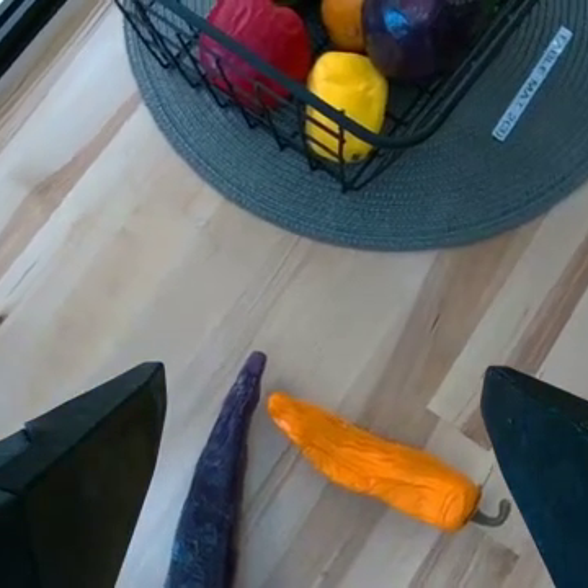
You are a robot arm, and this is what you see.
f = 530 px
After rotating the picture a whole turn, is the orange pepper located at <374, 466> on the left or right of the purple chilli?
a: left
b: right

b

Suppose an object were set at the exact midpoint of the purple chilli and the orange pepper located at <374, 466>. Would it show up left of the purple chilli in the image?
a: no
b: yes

a

